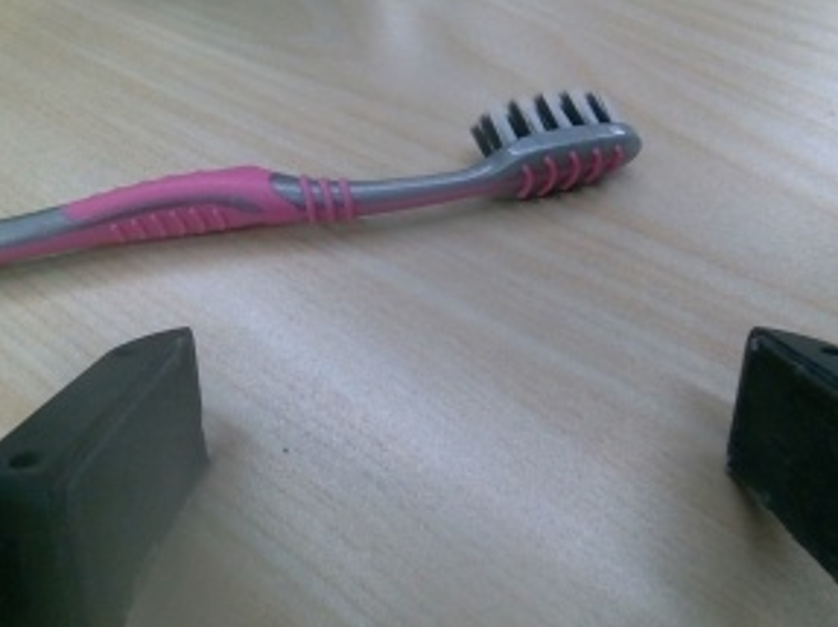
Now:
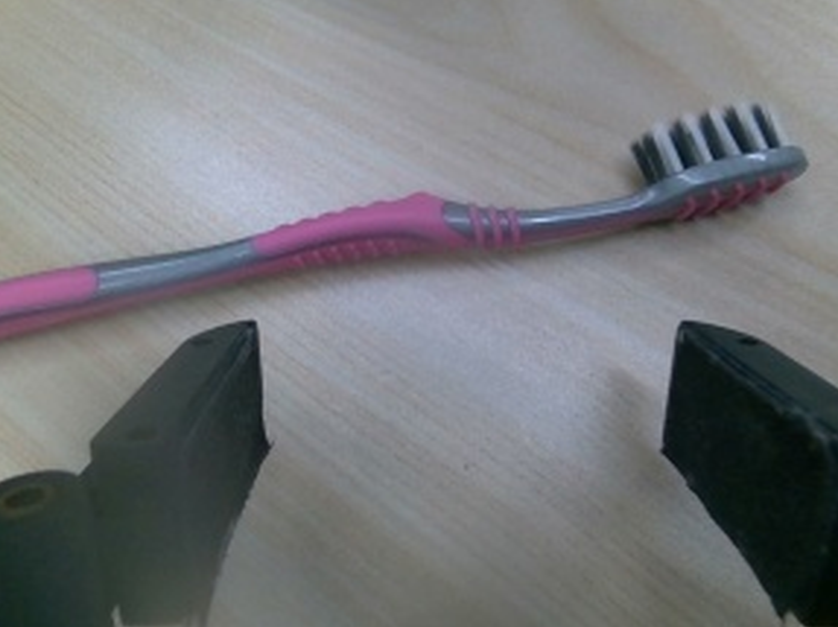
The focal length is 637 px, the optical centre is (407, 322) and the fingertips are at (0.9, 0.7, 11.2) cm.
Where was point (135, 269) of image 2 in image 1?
out of view
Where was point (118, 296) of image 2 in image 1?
out of view
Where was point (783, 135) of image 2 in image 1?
[615, 117]
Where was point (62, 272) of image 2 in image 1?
out of view
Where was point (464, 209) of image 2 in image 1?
[295, 180]
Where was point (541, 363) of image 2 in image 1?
[393, 344]
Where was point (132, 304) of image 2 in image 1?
out of view
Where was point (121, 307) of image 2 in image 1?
out of view
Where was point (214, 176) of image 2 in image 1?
[49, 166]
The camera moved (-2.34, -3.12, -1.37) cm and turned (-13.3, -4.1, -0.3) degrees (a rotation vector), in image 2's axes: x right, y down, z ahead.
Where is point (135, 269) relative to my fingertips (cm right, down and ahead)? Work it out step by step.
Match in image 1: out of view, so can't triangulate
Estimated depth ≈ 12.5 cm
Right of the camera = (x − centre x) × depth / focal length = (135 − 407) × 12.5 / 637 = -5.3 cm
Down from the camera = (y − centre y) × depth / focal length = (269 − 322) × 12.5 / 637 = -1.0 cm
From the fingertips = (right, down, depth) − fingertips = (-5.3, -1.0, 12.5) − (0.9, 0.7, 11.2) = (-6.2, -1.7, 1.3) cm
Between the fingers? no
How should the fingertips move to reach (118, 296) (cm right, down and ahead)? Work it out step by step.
Match in image 1: out of view, so can't triangulate
Estimated depth ≈ 12.5 cm
Right of the camera = (x − centre x) × depth / focal length = (118 − 407) × 12.5 / 637 = -5.7 cm
Down from the camera = (y − centre y) × depth / focal length = (296 − 322) × 12.5 / 637 = -0.5 cm
From the fingertips = (right, down, depth) − fingertips = (-5.7, -0.5, 12.5) − (0.9, 0.7, 11.2) = (-6.6, -1.2, 1.3) cm
Between the fingers? no
